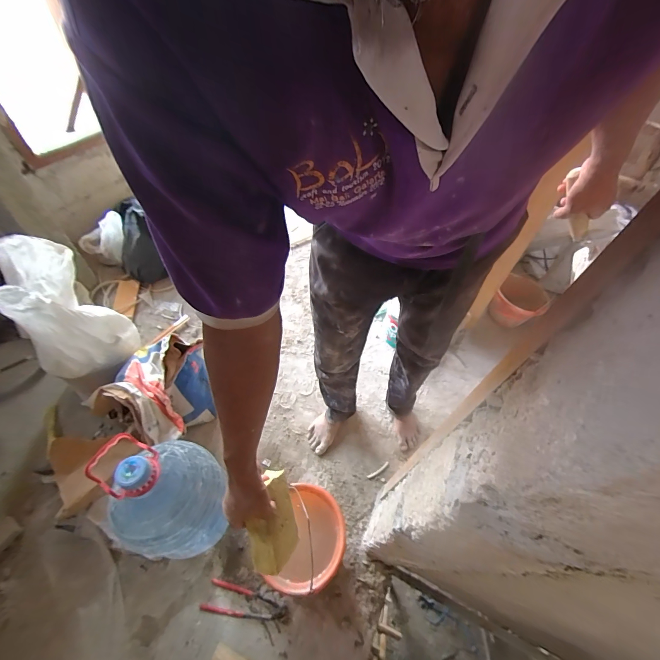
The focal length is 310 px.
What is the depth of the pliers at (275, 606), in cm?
81.7
